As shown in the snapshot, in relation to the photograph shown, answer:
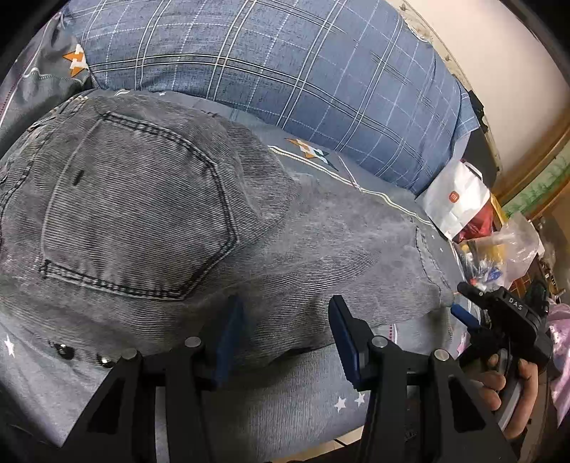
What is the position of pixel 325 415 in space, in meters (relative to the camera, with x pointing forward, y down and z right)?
(0.153, 0.157, 0.038)

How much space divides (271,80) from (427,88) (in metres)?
0.429

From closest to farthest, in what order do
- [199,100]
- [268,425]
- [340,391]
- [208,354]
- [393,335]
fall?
[208,354], [268,425], [340,391], [393,335], [199,100]

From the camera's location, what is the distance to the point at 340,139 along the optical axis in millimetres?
461

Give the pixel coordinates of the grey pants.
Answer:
[150,228]

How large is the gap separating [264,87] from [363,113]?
230 millimetres

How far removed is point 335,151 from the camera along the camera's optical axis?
1.589ft

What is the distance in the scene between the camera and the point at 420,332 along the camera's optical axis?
0.271 metres

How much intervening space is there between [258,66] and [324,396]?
1.620ft

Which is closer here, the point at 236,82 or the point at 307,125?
the point at 236,82

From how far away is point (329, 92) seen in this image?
0.369m

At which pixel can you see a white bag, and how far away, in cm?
(452, 199), 50.1 cm

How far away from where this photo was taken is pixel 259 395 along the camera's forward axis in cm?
13.9

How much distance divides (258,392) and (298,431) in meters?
0.054

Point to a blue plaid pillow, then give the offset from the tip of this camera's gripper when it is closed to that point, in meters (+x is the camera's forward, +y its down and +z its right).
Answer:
(285, 71), offset (0.193, -0.360, 0.003)

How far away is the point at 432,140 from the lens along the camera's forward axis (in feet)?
1.619

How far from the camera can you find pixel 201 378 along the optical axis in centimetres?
6.3

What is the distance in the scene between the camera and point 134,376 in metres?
0.053

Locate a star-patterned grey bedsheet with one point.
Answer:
(285,410)

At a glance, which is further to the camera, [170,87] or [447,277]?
[447,277]

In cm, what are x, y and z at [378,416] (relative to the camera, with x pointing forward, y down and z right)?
(4.3, 4.9, 2.7)
